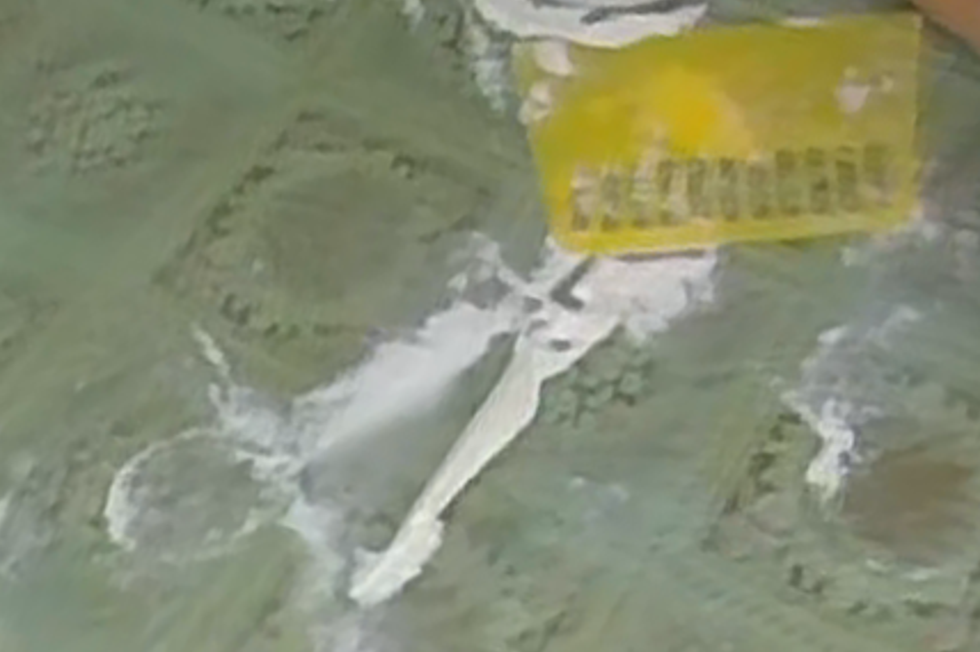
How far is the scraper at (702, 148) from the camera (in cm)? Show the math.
Edges: (533, 154), (920, 121)
True size: about 16.2 cm
Apparent size = sqrt((920 - 533)^2 + (154 - 121)^2) = 388 px
Focal length: about 1780 px
Distance = focal length * true size / apparent size = 1780 * 16.2 / 388 = 74.3 cm
